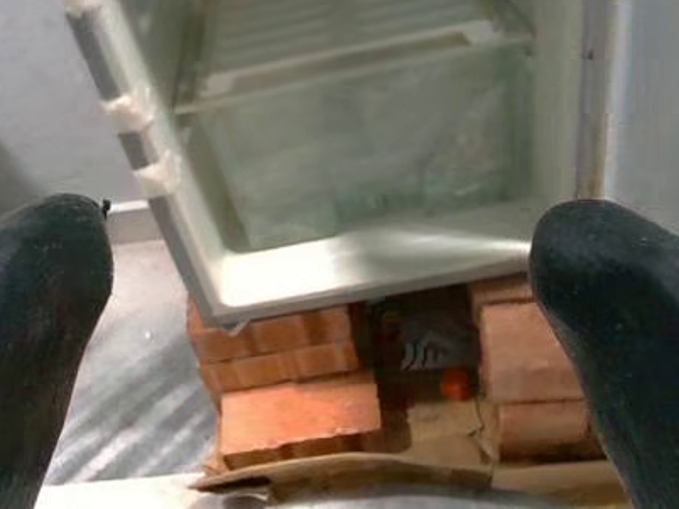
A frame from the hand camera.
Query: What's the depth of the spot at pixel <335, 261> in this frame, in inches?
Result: Maybe 32.4 inches.
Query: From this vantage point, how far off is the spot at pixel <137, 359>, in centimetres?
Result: I'd estimate 110.2 centimetres.
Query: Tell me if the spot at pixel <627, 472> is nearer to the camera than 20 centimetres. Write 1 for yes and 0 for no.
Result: 1
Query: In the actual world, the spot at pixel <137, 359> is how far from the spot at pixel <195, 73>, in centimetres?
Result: The distance is about 54.8 centimetres.
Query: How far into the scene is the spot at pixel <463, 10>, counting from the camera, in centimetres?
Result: It's roughly 71.4 centimetres from the lens.
